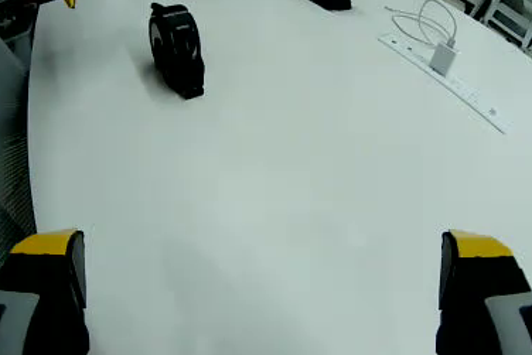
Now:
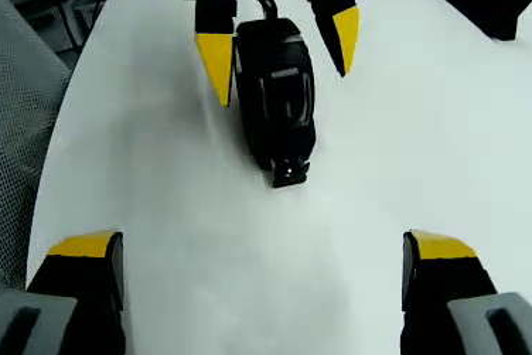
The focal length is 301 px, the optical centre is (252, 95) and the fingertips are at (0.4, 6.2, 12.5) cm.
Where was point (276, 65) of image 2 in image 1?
[177, 23]
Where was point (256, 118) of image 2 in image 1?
[169, 57]
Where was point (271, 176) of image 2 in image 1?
[183, 95]
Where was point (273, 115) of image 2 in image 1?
[180, 50]
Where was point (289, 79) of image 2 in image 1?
[185, 30]
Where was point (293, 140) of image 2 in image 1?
[192, 66]
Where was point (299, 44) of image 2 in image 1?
[187, 14]
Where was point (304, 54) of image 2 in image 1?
[191, 19]
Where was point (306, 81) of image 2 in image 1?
[194, 32]
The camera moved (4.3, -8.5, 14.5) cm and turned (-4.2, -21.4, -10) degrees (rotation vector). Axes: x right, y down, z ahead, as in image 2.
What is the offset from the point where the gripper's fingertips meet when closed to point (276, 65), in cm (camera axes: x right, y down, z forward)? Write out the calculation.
Same point in image 1: (177, 23)
Lens distortion: too large to triangulate
Depth ≈ 17.3 cm
Right of the camera = (x − centre x) × depth / focal length = (276 − 252) × 17.3 / 301 = 1.4 cm
Down from the camera = (y − centre y) × depth / focal length = (65 − 95) × 17.3 / 301 = -1.7 cm
From the fingertips = (right, down, depth) − fingertips = (1.4, -1.7, 17.3) − (0.4, 6.2, 12.5) = (1.0, -7.9, 4.8) cm
Between the fingers? no
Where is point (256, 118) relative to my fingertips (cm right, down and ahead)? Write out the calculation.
Same point in image 1: (169, 57)
Lens distortion: small
Corrected for the turn = (169, 57) rotated by (4.2, 21.4, 10) degrees = (292, 32)
Parallax in y = 32 − 118 = -86 px
Pixels from centre = 32 − 95 = -63 px
Depth = (focal length × move down − pixels from centre × move ahead) / parallax = (301 × (-8.5) − (-63) × 14.5) / (-86) = (-2558.5 − (-913.5)) / (-86) = -1645 / (-86) = 19.1 cm
Right of the camera = (x − centre x) × depth / focal length = (256 − 252) × 19.1 / 301 = 0.3 cm
Down from the camera = (y − centre y) × depth / focal length = (118 − 95) × 19.1 / 301 = 1.5 cm
From the fingertips = (right, down, depth) − fingertips = (0.3, 1.5, 19.1) − (0.4, 6.2, 12.5) = (-0.1, -4.7, 6.6) cm
Between the fingers? no
